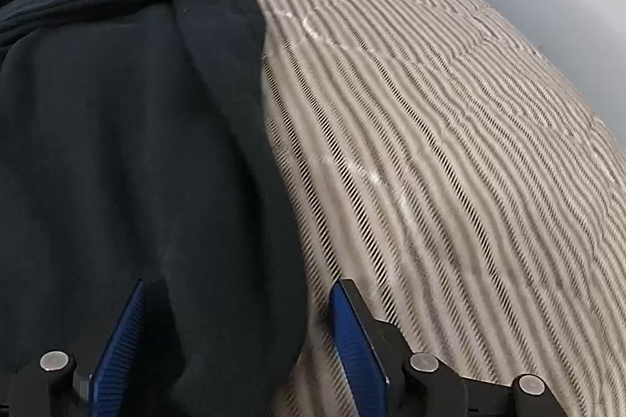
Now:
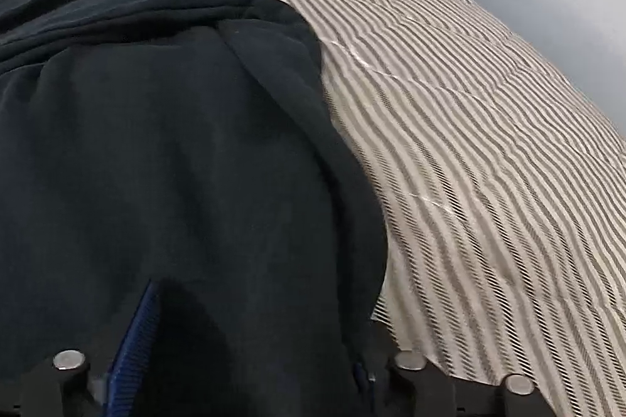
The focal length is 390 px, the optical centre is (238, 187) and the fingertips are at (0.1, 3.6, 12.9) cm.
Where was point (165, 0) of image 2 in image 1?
out of view
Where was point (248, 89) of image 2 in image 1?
[184, 69]
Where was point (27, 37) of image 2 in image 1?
[0, 21]
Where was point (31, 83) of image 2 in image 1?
out of view
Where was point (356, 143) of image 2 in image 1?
[290, 116]
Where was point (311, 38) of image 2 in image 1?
[257, 14]
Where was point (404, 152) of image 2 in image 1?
[338, 123]
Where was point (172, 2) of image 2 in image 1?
out of view
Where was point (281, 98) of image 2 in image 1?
[211, 79]
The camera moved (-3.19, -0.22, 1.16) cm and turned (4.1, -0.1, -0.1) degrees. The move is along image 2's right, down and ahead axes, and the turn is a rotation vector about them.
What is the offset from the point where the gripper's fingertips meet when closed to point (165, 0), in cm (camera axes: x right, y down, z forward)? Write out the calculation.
In image 1: out of view, so can't triangulate
Estimated depth ≈ 23.5 cm
Right of the camera ≈ -4.9 cm
Down from the camera ≈ -12.5 cm
From the fingertips = (right, down, depth) - fingertips = (-4.9, -12.5, 23.5) - (0.1, 3.6, 12.9) = (-5.0, -16.1, 10.6) cm
Between the fingers? no
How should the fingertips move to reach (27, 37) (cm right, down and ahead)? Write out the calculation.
In image 1: (0, 21)
Lens distortion: too large to triangulate
Estimated depth ≈ 23.6 cm
Right of the camera ≈ -15.3 cm
Down from the camera ≈ -10.9 cm
From the fingertips = (right, down, depth) - fingertips = (-15.3, -10.9, 23.6) - (0.1, 3.6, 12.9) = (-15.4, -14.5, 10.7) cm
Between the fingers? no
